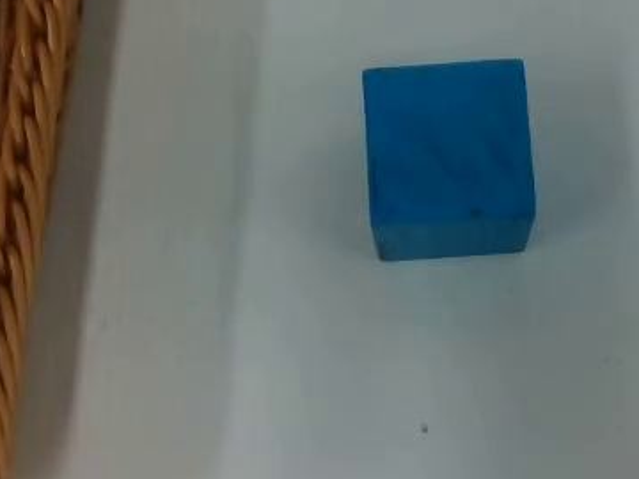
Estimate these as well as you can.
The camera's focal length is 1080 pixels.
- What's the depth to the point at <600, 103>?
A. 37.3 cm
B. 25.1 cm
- A.
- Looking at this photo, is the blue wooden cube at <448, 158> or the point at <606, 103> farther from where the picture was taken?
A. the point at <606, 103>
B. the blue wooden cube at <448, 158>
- A.
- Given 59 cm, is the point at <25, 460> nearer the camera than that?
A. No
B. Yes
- B.
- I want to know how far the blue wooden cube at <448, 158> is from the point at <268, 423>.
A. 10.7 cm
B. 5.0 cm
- A.
